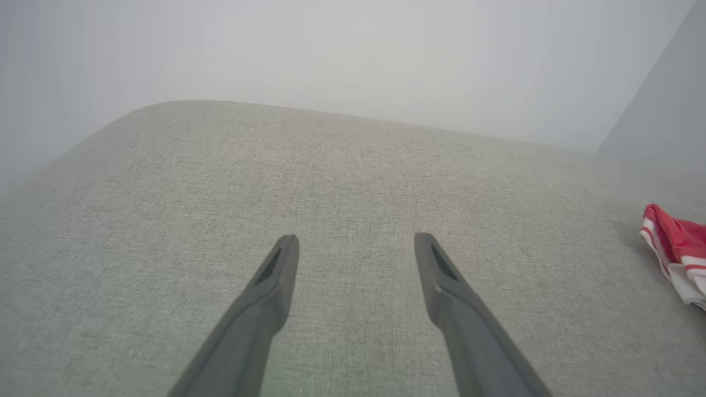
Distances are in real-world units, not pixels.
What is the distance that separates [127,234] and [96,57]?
67.9 centimetres

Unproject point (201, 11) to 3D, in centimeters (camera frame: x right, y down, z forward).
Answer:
(-29.5, -36.4, 55.6)

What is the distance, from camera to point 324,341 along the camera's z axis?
16.3 cm

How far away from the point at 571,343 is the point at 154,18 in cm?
80.5

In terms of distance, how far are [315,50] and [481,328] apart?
2.025 ft

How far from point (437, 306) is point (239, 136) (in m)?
0.311

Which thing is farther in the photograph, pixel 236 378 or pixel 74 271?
pixel 74 271

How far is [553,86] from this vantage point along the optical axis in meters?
0.582

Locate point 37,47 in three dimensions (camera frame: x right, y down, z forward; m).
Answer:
(-0.712, -0.341, 0.624)

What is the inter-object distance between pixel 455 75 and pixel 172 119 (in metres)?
0.512

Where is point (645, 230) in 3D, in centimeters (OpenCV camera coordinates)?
(23.5, 2.6, 22.0)

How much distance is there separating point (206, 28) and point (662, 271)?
0.759m

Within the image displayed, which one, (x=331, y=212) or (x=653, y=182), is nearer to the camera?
(x=331, y=212)

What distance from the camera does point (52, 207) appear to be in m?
0.230

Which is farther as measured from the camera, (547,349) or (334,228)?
(334,228)

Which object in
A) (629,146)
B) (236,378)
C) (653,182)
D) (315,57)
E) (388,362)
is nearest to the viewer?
(236,378)

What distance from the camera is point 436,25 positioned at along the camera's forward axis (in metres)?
0.532

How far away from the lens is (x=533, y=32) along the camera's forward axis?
526 mm

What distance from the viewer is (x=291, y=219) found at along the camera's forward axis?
229mm

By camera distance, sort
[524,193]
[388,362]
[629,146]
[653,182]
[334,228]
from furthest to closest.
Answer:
1. [629,146]
2. [653,182]
3. [524,193]
4. [334,228]
5. [388,362]

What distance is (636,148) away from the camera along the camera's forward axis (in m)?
0.729

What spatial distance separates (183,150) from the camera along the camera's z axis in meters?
0.303

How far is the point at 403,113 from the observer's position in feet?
2.099
